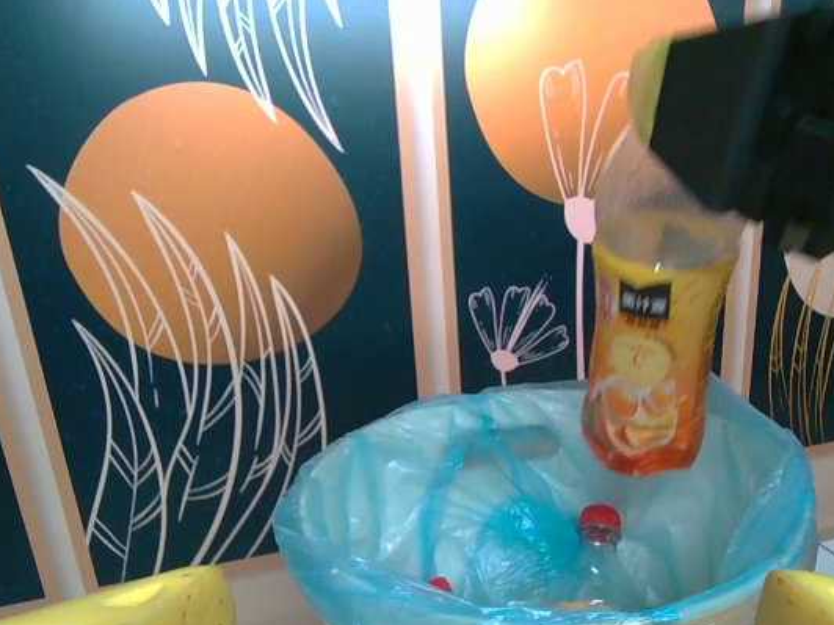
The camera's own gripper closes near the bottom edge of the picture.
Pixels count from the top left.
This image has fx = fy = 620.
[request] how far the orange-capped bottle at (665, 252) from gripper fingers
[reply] 0.189 metres
